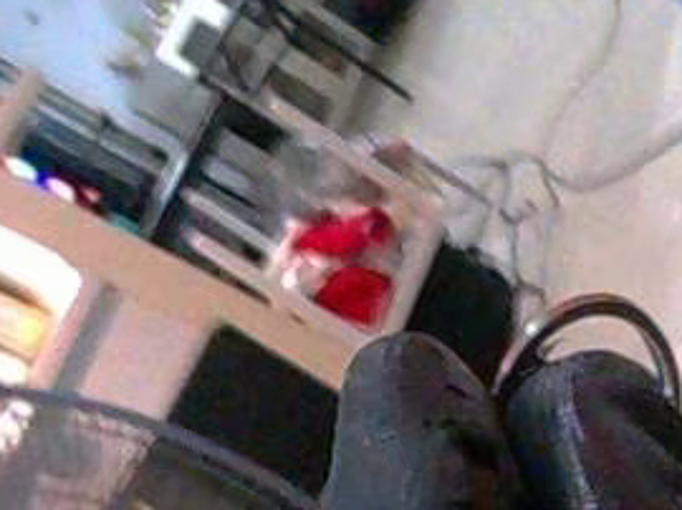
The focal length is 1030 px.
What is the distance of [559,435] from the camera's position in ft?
0.247

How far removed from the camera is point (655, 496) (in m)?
0.068

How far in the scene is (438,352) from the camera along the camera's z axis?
0.084m

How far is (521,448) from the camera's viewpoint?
0.256 feet

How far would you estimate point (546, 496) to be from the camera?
2.80 inches

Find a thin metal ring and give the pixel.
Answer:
(587, 321)

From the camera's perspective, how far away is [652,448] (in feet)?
0.244

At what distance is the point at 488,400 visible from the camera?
8.3 cm
